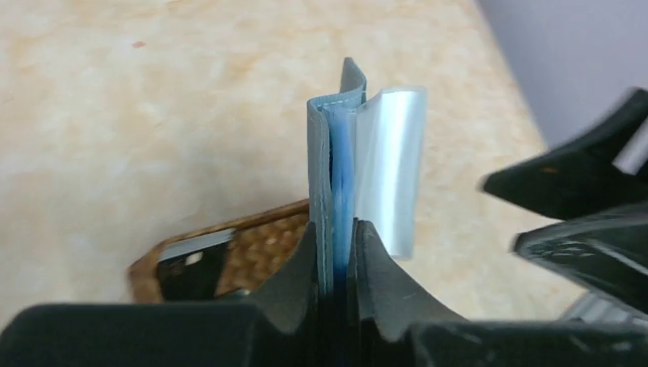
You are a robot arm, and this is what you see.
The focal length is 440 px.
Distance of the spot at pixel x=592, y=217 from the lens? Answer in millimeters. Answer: 225 millimeters.
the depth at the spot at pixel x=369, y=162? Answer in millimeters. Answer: The camera is 167 millimeters from the spot at pixel x=369, y=162.
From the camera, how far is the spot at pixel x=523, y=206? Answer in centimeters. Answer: Roughly 29.4 centimeters.
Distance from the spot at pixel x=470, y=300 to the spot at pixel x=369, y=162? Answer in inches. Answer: 17.8 inches
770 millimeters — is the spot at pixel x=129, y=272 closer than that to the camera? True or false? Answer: True
